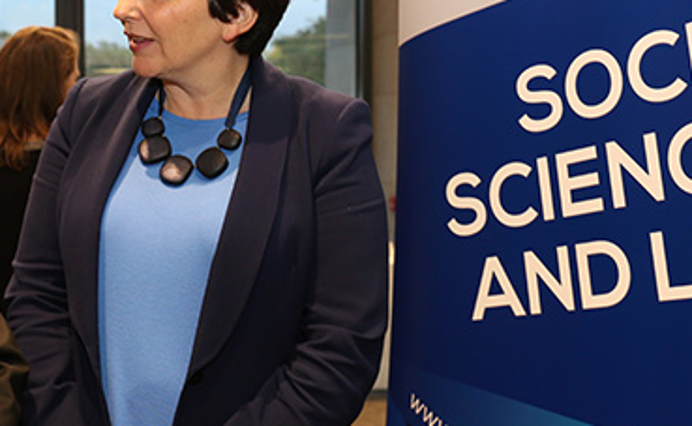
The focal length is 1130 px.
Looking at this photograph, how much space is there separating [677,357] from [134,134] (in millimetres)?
868

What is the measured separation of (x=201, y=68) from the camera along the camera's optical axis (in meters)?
1.68

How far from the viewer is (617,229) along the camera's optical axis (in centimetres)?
175

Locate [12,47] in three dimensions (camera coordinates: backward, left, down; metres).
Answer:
(-2.83, 0.86, -0.43)

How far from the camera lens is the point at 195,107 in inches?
67.8

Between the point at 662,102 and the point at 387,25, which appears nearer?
the point at 662,102

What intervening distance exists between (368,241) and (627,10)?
534mm

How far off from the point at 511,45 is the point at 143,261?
2.28 feet

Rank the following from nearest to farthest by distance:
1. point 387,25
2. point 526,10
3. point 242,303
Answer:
point 242,303, point 526,10, point 387,25

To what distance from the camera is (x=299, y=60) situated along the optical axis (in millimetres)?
7608

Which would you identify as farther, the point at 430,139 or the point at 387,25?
the point at 387,25

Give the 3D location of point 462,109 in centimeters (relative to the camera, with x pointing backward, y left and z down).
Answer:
(-190, -19, -17)

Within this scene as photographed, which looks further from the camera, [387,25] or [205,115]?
[387,25]

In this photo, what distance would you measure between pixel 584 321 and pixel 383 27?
5819mm

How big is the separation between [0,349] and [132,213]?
28 cm

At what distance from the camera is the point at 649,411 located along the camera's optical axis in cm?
175

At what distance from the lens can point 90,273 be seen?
1.60 m

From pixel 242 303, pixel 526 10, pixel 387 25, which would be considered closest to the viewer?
pixel 242 303

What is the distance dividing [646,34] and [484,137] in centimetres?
30

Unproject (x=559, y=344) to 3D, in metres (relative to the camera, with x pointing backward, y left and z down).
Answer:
(-1.82, -0.33, 0.21)

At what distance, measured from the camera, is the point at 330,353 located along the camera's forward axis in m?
1.59

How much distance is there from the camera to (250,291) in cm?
157

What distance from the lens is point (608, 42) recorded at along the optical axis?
1.77m
